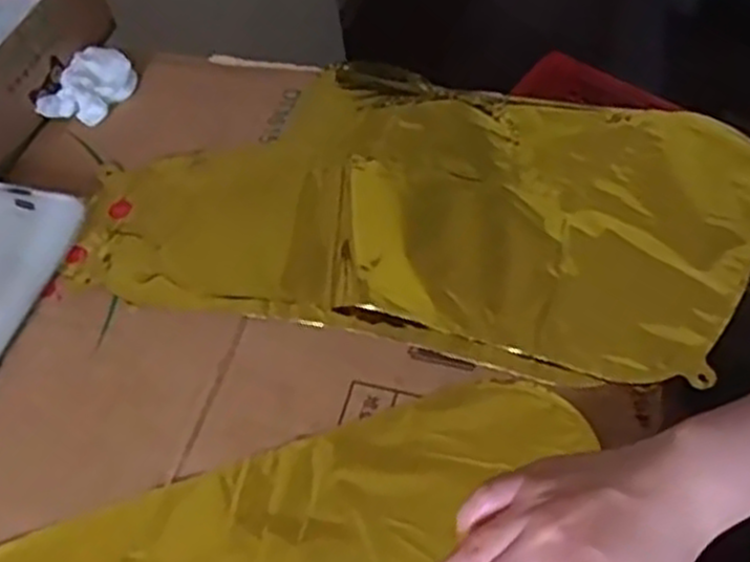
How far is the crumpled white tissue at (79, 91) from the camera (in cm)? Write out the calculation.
Opposite edges: (48, 119), (117, 49)
Physical span ~ 7.2 cm
Apparent span = sqrt((117 - 48)**2 + (119 - 49)**2) = 98 px
Focal length ~ 830 px
Depth = focal length * physical span / apparent span = 830 * 7.2 / 98 = 61.0 cm
